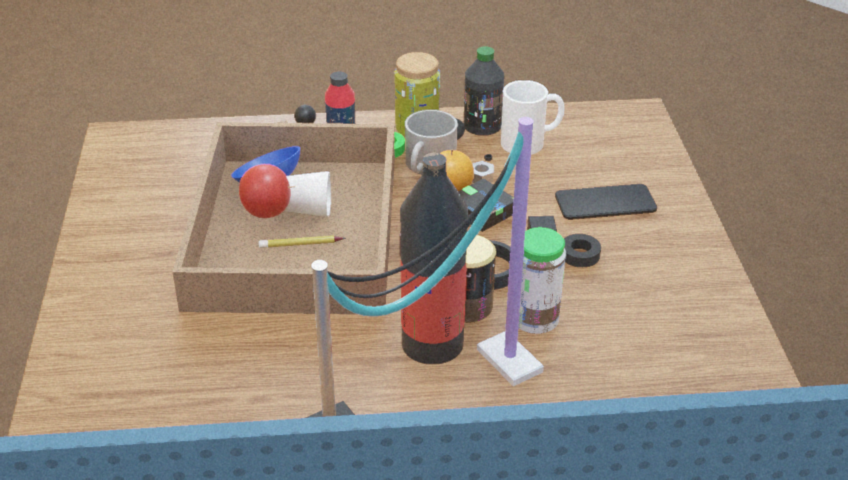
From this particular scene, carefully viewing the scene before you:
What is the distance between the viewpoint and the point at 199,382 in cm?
157.9

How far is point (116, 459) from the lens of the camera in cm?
110.6

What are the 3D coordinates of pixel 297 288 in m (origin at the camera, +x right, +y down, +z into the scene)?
(-0.181, 0.069, 1.663)

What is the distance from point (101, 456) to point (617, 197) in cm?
105.8

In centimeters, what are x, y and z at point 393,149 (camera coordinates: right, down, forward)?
(-5.1, -15.1, 193.8)

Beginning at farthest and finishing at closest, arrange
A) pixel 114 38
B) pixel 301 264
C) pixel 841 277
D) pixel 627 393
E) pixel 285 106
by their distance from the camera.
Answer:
pixel 114 38 > pixel 285 106 > pixel 841 277 > pixel 301 264 > pixel 627 393

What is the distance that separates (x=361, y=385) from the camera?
62.05 inches

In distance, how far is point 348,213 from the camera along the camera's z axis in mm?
1882

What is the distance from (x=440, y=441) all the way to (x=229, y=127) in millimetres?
975

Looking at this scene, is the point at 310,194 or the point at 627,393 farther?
the point at 310,194

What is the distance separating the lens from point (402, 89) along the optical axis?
2.01m

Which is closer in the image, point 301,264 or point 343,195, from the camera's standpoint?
point 301,264

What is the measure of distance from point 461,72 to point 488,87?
155.9 cm

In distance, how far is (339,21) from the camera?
150.24 inches

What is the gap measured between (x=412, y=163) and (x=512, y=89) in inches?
9.44

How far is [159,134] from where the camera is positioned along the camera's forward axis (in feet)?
6.80

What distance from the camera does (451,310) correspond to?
61.32 inches
